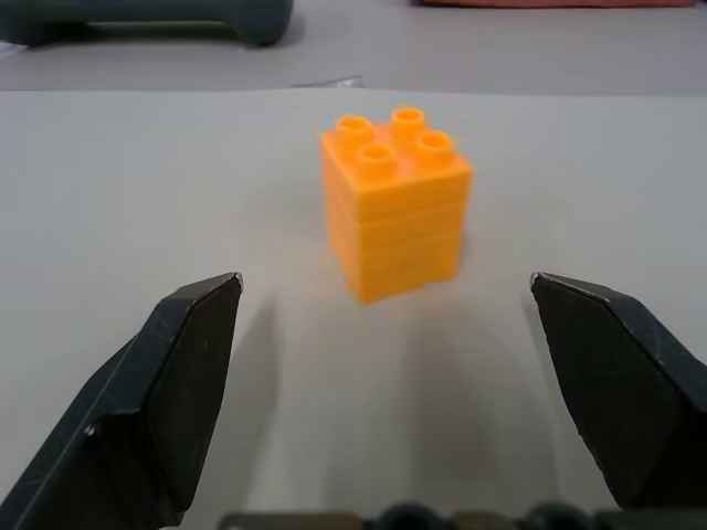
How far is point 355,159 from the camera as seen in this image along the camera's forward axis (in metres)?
0.11

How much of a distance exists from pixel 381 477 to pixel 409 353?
0.101 feet

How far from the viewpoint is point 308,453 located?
3.58 inches

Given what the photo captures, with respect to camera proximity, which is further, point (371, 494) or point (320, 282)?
point (320, 282)

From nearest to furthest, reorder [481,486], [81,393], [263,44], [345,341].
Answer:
[81,393] → [481,486] → [345,341] → [263,44]

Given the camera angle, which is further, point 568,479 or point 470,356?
point 470,356

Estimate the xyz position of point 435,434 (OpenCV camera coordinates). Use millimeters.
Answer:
(17, 36, 93)

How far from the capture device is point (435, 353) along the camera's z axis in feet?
0.35

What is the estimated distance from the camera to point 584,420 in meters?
0.08

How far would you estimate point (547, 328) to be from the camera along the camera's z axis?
0.10m

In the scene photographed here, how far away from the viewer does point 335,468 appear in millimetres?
88

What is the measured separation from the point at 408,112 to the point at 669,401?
8.9 cm

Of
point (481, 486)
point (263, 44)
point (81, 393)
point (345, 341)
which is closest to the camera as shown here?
point (81, 393)

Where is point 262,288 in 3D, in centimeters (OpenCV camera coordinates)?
(-2.7, 0.7, 12.7)

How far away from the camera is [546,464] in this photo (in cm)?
8.4

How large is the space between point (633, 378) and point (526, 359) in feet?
0.12

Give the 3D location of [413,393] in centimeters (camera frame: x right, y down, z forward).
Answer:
(1.4, 2.9, 10.0)

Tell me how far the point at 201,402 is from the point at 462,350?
0.204 feet

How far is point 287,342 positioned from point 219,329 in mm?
25

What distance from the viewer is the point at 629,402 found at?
0.07 m

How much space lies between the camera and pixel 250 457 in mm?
90

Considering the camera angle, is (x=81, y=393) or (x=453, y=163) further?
(x=453, y=163)
